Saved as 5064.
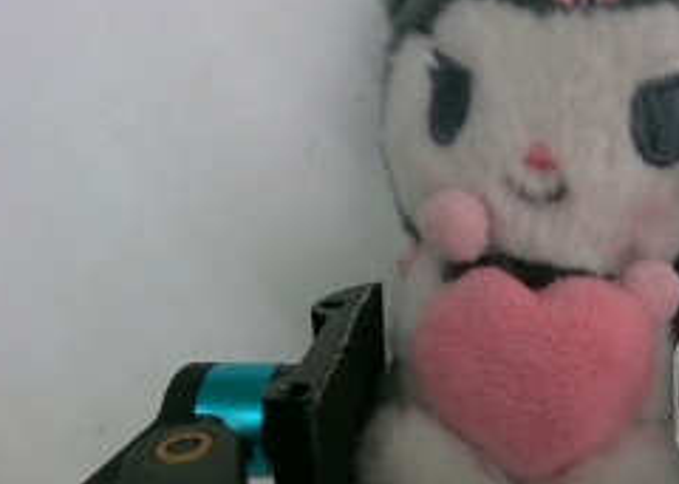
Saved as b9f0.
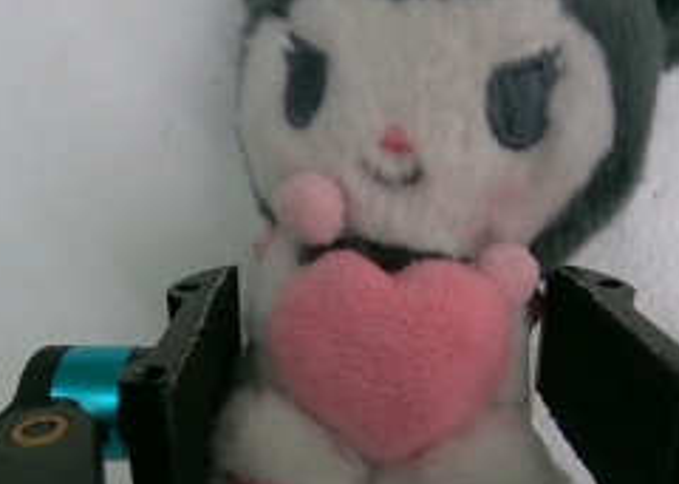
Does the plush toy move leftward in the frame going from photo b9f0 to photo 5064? no
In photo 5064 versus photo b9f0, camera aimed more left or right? left
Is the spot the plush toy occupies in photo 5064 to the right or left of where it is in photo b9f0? right
